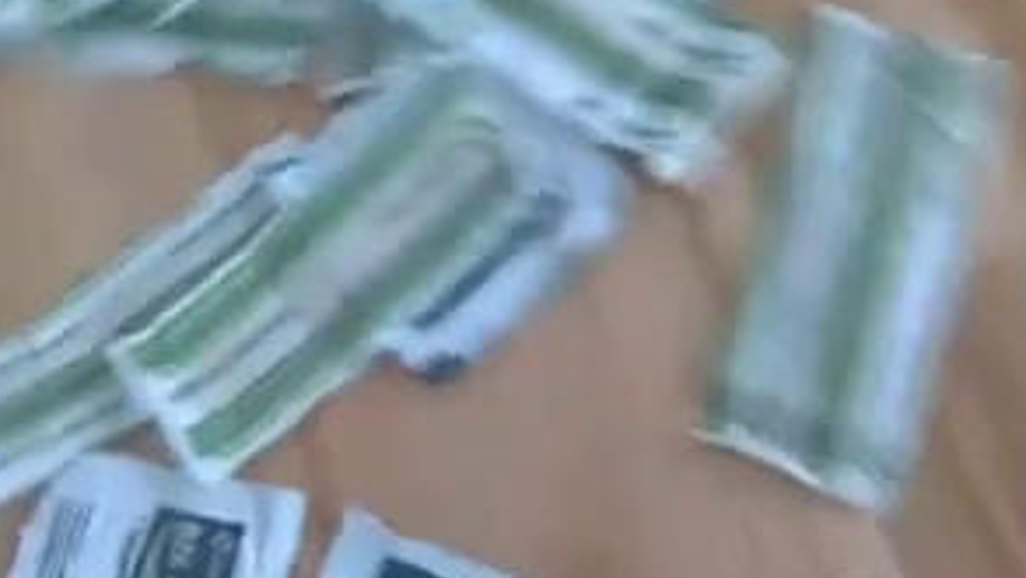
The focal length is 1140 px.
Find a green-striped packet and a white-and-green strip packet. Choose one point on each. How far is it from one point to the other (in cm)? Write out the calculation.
Green-striped packet: pixel (821, 390), depth ≈ 19.2 cm
White-and-green strip packet: pixel (414, 180), depth ≈ 21.4 cm
Offset across the image ≈ 8.2 cm
Depth offset = 21.4 - 19.2 = 2.2 cm
Distance = √(offset across the image² + depth offset²) = √(8.2² + 2.2²) = 8.5 cm
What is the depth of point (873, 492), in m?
0.189
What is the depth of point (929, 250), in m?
0.195
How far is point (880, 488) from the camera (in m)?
0.189
